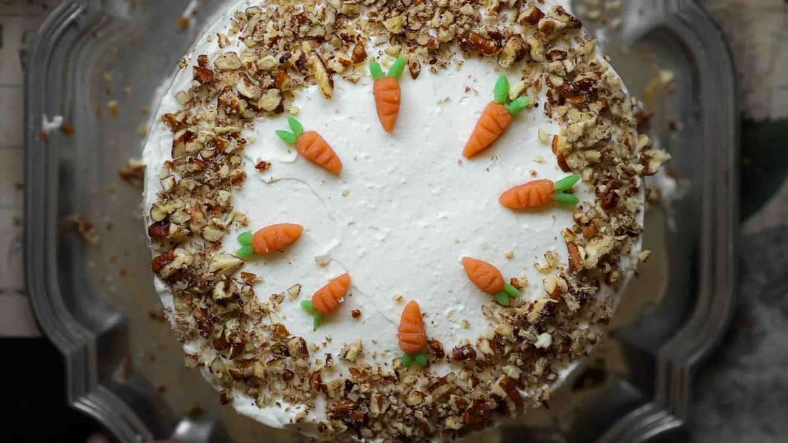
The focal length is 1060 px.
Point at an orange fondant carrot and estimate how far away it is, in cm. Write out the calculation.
Position in the image: (494, 118)
Edge pixels: (467, 157), (508, 79)
Size in pixels = √((508 - 467)² + (157 - 79)²) = 88 px
True size ≈ 3.8 cm
Depth = focal length × true size / size in pixels = 1060 × 3.8 / 88 = 45.8 cm
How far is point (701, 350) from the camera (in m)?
0.554
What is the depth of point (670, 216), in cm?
57.2
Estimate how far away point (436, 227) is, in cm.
46.1
